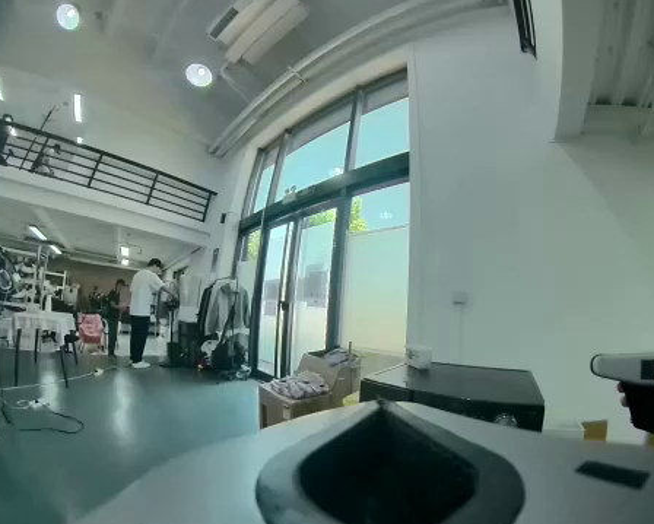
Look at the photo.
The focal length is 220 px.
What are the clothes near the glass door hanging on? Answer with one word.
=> Rack
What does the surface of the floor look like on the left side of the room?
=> It is smooth and slightly shiny, with light reflecting off it.
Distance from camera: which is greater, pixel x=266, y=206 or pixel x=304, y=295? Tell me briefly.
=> It's pixel x=266, y=206.
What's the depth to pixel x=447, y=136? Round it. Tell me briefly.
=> It's roughly 1.6 meters from the lens.
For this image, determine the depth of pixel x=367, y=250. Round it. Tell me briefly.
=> Its depth is about 2.3 meters.
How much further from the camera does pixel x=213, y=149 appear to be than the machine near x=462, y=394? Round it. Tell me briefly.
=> 4.8 meters.
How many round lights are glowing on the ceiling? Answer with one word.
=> Two
